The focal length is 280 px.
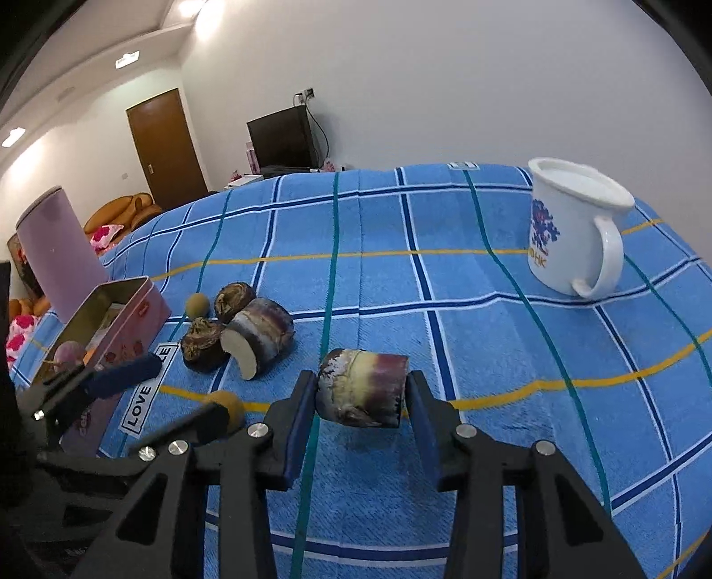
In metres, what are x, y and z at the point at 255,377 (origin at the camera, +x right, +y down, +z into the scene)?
(-0.068, 0.058, 0.169)

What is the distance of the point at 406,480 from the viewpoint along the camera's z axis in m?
0.106

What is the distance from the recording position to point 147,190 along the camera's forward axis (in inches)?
117.51

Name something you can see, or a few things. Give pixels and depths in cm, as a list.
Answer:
- white mug (575, 232): 14.9 cm
- blue checked cloth (446, 276): 21.9 cm
- pink tin (128, 312): 19.0 cm

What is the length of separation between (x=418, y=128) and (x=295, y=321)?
4.174ft

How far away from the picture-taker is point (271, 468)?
0.206ft

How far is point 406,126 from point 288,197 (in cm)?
114.7

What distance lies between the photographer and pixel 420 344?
0.167 metres

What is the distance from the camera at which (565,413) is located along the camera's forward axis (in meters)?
0.105

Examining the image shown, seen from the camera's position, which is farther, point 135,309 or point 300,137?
point 300,137

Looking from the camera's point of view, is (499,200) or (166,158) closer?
(499,200)

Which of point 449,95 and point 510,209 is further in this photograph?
point 449,95

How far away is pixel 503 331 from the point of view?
0.157 meters

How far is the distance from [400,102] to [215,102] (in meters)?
2.471

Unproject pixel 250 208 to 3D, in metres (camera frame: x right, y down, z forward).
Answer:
(-0.132, -0.103, 0.319)

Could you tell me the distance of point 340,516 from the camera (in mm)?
95

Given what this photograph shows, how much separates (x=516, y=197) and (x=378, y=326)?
217 millimetres

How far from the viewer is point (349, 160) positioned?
1.562 m
